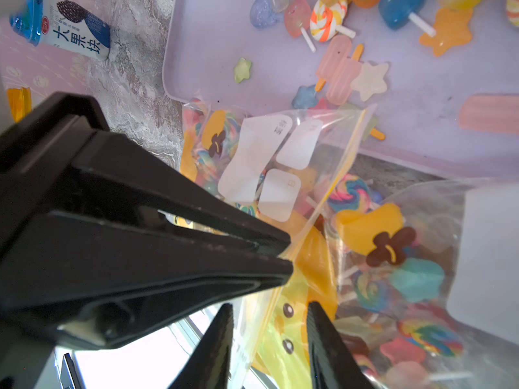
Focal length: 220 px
Lateral offset, tool tip to the lilac tray at (512, 60)?
a) right 11.4 centimetres b) left 11.4 centimetres
=> a
Give the up/down error between the gripper's forward axis and the ziploc bag at (456, 265), measured in the wrist camera view.
a) down 2.8 centimetres b) up 2.8 centimetres
=> b
How far left or right should I steer the arm to line up with the ziploc bag at (456, 265)?
a) right 7.0 centimetres b) left 7.0 centimetres
=> a
in my own camera frame should I move up or down so I'm pointing straight at the lilac tray at (512, 60)
a) down b) up
=> b
How far into the scene is the lilac tray at (512, 60), counting from the camera?
a) 14.6 centimetres b) 10.2 centimetres
=> b
